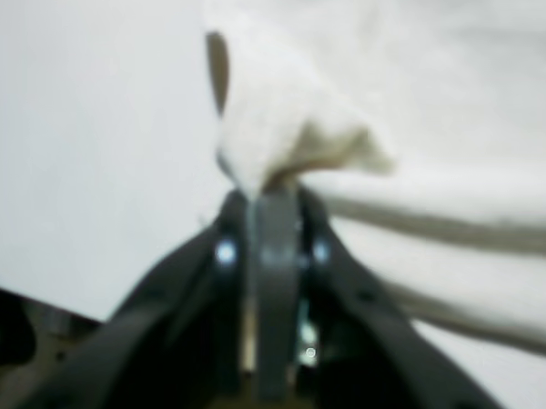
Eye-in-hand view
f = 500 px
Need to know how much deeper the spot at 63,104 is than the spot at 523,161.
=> 30 mm
